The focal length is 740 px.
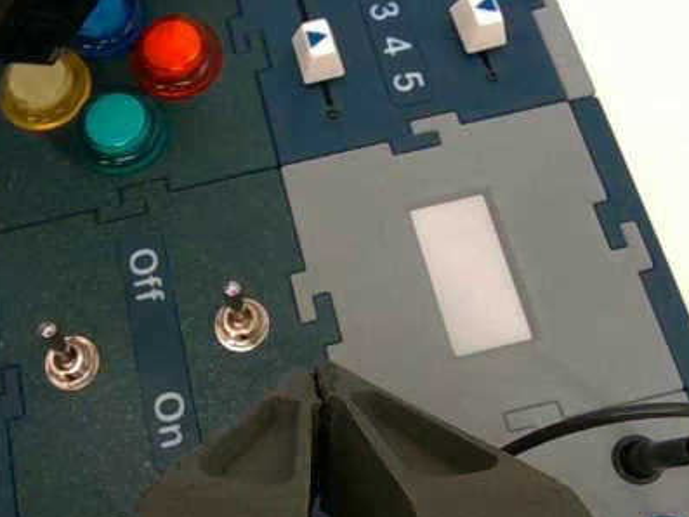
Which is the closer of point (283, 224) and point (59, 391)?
point (59, 391)

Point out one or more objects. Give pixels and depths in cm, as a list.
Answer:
- box (65, 472): 21.2 cm
- bottom switch (66, 359): 22.2 cm
- sliders (316, 49): 24.4 cm

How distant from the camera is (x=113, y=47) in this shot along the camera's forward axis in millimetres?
258

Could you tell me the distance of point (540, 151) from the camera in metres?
0.252

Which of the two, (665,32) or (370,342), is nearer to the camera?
(370,342)

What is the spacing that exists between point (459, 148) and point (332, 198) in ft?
0.151

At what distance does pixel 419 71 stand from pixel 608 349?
0.110m

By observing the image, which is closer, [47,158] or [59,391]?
[59,391]

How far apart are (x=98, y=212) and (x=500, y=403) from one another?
142 millimetres

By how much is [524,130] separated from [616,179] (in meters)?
0.033

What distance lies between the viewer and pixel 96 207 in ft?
0.787

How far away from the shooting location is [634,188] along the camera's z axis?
0.815 feet

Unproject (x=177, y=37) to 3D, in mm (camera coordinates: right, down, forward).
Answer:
(-58, -77, 252)

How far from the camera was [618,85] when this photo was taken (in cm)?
35.6

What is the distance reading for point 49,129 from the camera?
0.815ft

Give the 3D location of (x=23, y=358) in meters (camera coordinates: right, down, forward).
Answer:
(-0.101, 0.031, 0.223)

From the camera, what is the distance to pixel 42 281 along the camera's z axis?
0.231 meters

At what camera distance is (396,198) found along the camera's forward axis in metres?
0.245
